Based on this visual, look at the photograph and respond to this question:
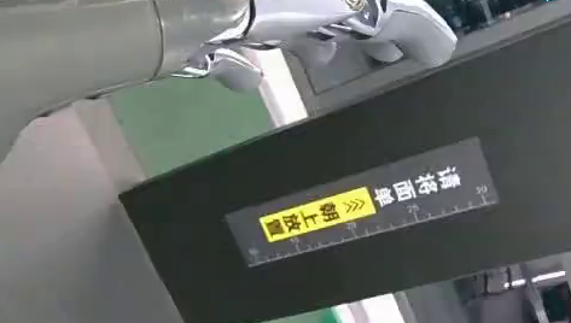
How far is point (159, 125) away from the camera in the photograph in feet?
1.831

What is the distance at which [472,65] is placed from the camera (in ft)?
1.063

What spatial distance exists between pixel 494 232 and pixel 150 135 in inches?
13.63

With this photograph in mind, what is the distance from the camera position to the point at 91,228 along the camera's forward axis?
1.386 ft

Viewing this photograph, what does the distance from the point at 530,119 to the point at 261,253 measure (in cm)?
22.7

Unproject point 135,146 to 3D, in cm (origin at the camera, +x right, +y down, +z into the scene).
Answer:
(-14.2, -1.4, 50.7)

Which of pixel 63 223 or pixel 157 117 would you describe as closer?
pixel 63 223

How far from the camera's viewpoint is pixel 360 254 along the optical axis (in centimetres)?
39.0

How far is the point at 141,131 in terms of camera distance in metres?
0.524

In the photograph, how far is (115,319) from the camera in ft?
1.357

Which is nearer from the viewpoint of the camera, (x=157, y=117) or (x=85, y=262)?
(x=85, y=262)

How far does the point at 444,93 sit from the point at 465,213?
0.281 ft

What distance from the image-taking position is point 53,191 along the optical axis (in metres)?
0.401

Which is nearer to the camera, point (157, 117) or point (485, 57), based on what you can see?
point (485, 57)

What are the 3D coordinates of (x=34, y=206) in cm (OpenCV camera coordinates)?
(-17.8, 3.3, 38.0)

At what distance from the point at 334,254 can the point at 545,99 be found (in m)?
0.187

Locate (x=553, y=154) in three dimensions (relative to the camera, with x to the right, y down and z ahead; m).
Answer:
(0.172, -0.004, 0.320)

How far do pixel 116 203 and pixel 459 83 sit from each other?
300 mm

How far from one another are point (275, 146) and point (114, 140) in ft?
0.570

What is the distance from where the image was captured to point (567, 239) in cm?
33.1

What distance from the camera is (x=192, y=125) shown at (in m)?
0.621
